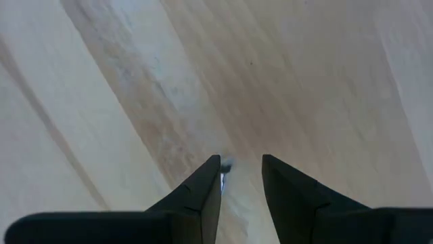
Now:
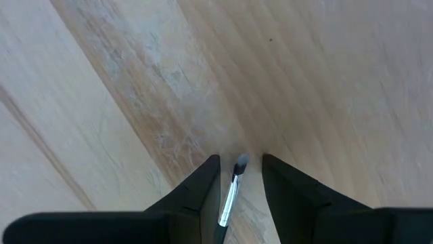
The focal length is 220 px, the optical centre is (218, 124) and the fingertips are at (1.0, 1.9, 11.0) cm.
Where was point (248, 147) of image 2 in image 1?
[232, 150]
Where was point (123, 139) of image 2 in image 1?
[131, 142]
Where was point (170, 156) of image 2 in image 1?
[167, 157]
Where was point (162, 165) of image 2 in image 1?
[161, 165]
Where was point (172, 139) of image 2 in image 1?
[169, 143]
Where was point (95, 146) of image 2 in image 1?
[106, 147]
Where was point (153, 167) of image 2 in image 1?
[154, 166]
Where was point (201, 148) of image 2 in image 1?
[193, 150]
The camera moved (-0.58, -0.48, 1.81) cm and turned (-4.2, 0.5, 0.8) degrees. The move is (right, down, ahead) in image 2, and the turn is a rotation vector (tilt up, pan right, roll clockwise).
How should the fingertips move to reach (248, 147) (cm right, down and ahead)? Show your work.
In image 1: (232, 150)
Lens distortion: small
Corrected for the turn = (232, 150) rotated by (4.2, -0.5, -0.8) degrees = (230, 134)
Parallax in x = 230 - 248 = -18 px
Pixels from centre = 230 - 218 = 12 px
Depth = (focal length * move right - pixels from centre * move ahead) / parallax = (220 * (-0.58) - 12 * 1.81) / (-18) = (-127.6 - 21.72) / (-18) = -149.32 / (-18) = 8.3 cm
Right of the camera = (x - centre x) * depth / focal length = (248 - 218) * 8.3 / 220 = 1.1 cm
Down from the camera = (y - centre y) * depth / focal length = (147 - 124) * 8.3 / 220 = 0.9 cm
From the fingertips = (right, down, depth) - fingertips = (1.1, 0.9, 8.3) - (1.0, 1.9, 11.0) = (0.1, -1.0, -2.7) cm
Would the fingertips close on that exact spot? no
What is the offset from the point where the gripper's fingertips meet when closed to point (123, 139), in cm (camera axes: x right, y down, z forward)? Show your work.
In image 1: (131, 142)
Lens distortion: small
Corrected for the turn = (131, 142) rotated by (4.2, -0.5, -0.8) degrees = (129, 127)
Parallax in y = 127 - 139 = -12 px
Pixels from centre = 127 - 124 = 3 px
Depth = (focal length * move down - pixels from centre * move ahead) / parallax = (220 * (-0.48) - 3 * 1.81) / (-12) = (-105.6 - 5.43) / (-12) = -111.03 / (-12) = 9.3 cm
Right of the camera = (x - centre x) * depth / focal length = (123 - 218) * 9.3 / 220 = -4.0 cm
Down from the camera = (y - centre y) * depth / focal length = (139 - 124) * 9.3 / 220 = 0.6 cm
From the fingertips = (right, down, depth) - fingertips = (-4.0, 0.6, 9.3) - (1.0, 1.9, 11.0) = (-5.0, -1.3, -1.7) cm
Would the fingertips close on that exact spot? maybe
